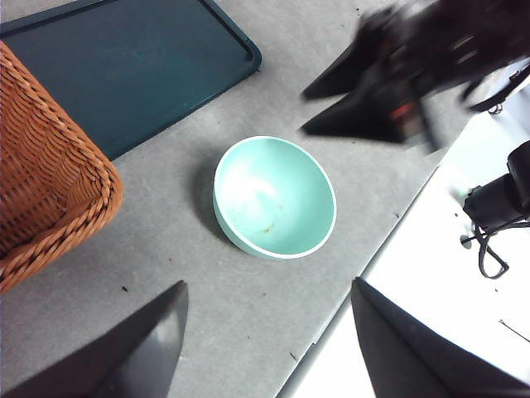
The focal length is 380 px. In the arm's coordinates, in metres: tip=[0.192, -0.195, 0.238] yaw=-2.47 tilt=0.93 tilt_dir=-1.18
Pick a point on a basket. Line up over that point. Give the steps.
Basket: at (41, 191)
Going straight down, the gripper lands at: (179, 364)
Error right in the image ≈ -0.126 m
Error up in the image ≈ 0.122 m
Image right, in the arm's axes = (cos(yaw), sin(yaw)) = (cos(-2.47), sin(-2.47)) = (-0.783, -0.622)
Image up, in the arm's axes = (-sin(yaw), cos(yaw)) = (0.622, -0.783)
Move = error right * image right + error up * image up = -0.126 * (-0.783, -0.622) + 0.122 * (0.622, -0.783) = (0.175, -0.017) m
Goal = tip + move = (0.192, -0.195) + (0.175, -0.017) = (0.367, -0.212) m
Length of the move = sqrt(0.175^2 + (-0.017)^2) = 0.176 m
Lined up before the move (within 0.02 m)? 0.176 >= 0.02, so no
